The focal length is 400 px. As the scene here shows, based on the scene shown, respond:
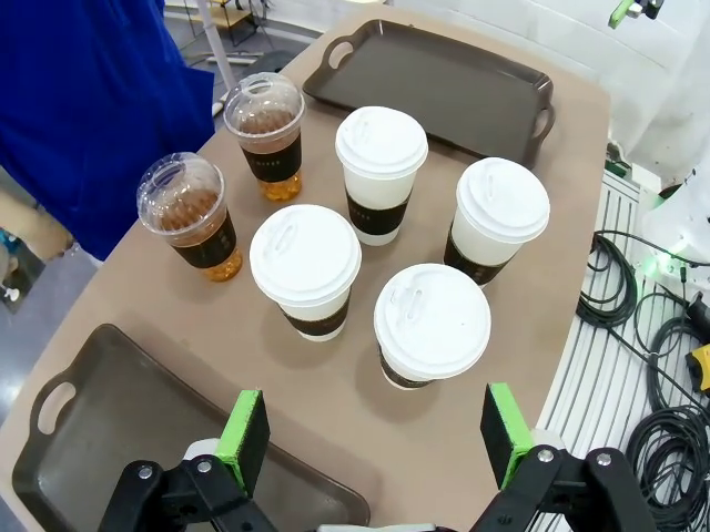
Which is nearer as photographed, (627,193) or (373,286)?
(373,286)

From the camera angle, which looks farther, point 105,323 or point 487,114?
point 487,114

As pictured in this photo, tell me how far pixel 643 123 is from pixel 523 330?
4.365 ft

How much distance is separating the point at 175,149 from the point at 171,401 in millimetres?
436

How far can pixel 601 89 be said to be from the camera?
26.46 inches

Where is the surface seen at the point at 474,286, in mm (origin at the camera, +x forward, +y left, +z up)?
(302, -93, -12)

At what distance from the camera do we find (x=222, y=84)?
6.388ft

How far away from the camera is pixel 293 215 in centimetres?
32.6

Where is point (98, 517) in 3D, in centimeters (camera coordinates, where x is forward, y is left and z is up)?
(34.4, 30.6, -29.4)

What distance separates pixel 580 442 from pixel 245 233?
23.23 inches

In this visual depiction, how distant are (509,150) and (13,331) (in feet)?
6.354

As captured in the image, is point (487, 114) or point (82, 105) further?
point (487, 114)

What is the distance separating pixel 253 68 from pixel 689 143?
5.780 feet

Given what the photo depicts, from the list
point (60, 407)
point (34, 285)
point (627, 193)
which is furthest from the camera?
point (34, 285)

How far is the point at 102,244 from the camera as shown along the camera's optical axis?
2.096 feet

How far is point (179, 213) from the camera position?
1.193 ft

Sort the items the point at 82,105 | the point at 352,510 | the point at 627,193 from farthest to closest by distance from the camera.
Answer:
the point at 627,193 > the point at 82,105 > the point at 352,510

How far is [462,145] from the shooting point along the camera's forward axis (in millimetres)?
553

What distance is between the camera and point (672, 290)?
2.026 feet

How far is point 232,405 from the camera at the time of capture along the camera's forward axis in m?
0.417

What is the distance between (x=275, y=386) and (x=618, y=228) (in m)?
0.697

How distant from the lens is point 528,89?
649 millimetres

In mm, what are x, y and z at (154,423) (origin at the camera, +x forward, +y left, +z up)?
(402, 230, -176)
